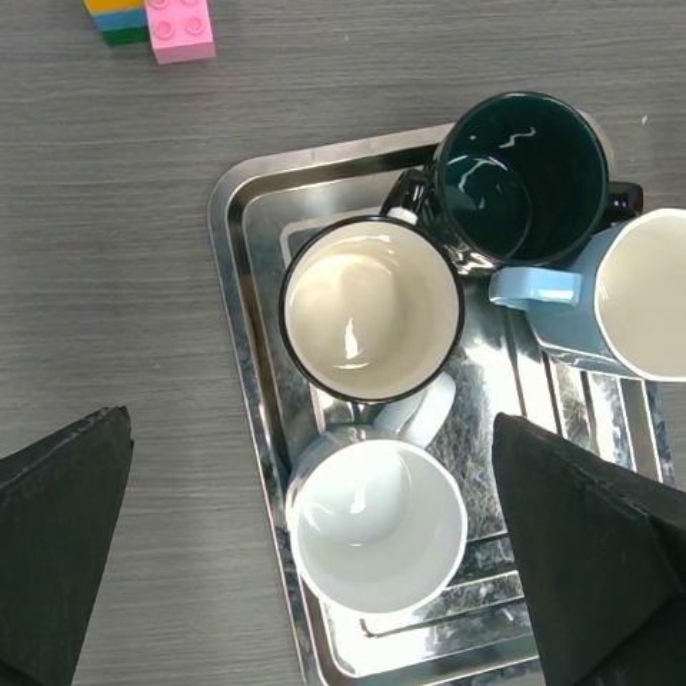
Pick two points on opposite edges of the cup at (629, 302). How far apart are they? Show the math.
Actual size ~ 7.5 cm
Edges: (602, 234), (660, 380)
Size in pixels = sqrt((660 - 602)**2 + (380 - 234)**2) = 157 px
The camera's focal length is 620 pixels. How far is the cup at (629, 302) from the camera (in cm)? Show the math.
Distance = focal length * actual size / size in pixels = 620 * 7.5 / 157 = 29.6 cm
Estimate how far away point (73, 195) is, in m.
0.37
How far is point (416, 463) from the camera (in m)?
0.31
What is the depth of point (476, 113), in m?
0.31
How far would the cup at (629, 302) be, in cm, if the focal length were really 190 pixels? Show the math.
Distance = focal length * actual size / size in pixels = 190 * 7.5 / 157 = 9.1 cm
